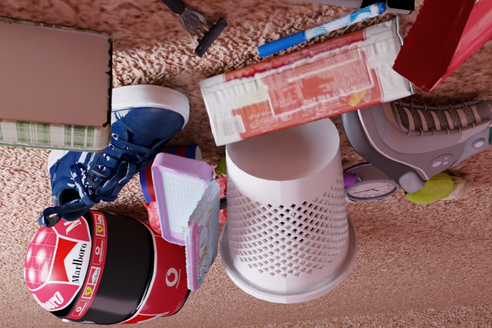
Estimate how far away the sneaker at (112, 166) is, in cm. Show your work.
Edges: (40, 224), (174, 89)
Physical span across the line of sight ≈ 23.4 cm
Apparent span = √((174 − 40)² + (224 − 89)²) = 190 px
Focal length ≈ 560 px
Distance from the camera = focal length × physical span ÷ apparent span = 560 × 23.4 ÷ 190 = 69.0 cm
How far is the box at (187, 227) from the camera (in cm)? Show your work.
Edges: (173, 154), (196, 290)
Physical span across the line of sight ≈ 17.7 cm
Apparent span = √((196 − 173)² + (290 − 154)²) = 138 px
Distance from the camera = focal length × physical span ÷ apparent span = 560 × 17.7 ÷ 138 = 71.8 cm
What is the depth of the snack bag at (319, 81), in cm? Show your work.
Edges: (203, 100), (402, 44)
Physical span across the line of sight ≈ 21.7 cm
Apparent span = √((402 − 203)² + (100 − 44)²) = 207 px
Distance from the camera = focal length × physical span ÷ apparent span = 560 × 21.7 ÷ 207 = 58.7 cm
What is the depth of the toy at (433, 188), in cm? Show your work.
Edges: (405, 195), (467, 183)
Physical span across the line of sight ≈ 10.9 cm
Apparent span = √((467 − 405)² + (195 − 183)²) = 63 px
Distance from the camera = focal length × physical span ÷ apparent span = 560 × 10.9 ÷ 63 = 96.9 cm
